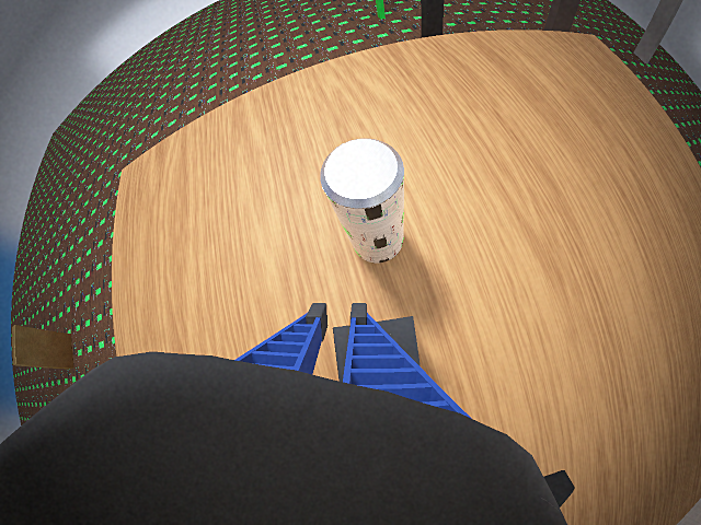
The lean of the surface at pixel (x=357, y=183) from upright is 90 deg.
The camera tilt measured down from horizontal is 72 deg.
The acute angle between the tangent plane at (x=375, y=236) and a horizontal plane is 90 deg.
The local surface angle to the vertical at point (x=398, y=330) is 90 deg.
